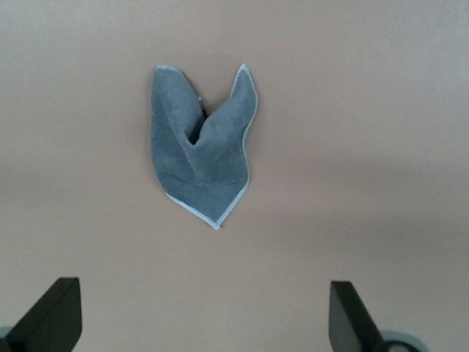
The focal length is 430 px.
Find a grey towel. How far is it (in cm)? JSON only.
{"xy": [198, 157], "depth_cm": 47.3}
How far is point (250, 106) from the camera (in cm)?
53.3
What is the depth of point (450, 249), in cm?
59.0
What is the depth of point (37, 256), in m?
0.588
